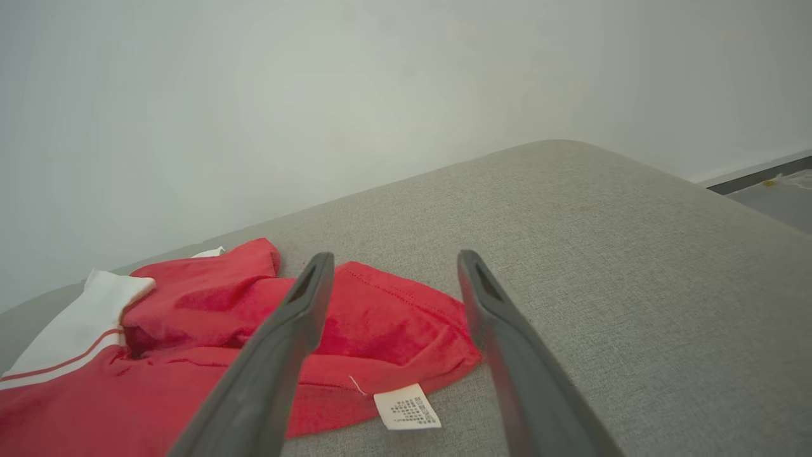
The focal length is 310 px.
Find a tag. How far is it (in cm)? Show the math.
Location: (406, 407)
Edges: (380, 418), (430, 405)
Size in the image = sqrt((430 - 380)^2 + (418 - 405)^2) = 52 px
True size: about 2.8 cm
Depth = focal length * true size / size in the image = 310 * 2.8 / 52 = 16.7 cm
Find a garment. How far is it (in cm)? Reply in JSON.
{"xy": [381, 324], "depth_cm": 20.7}
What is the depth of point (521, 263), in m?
0.249
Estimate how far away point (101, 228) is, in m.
0.619
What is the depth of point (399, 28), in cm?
52.3
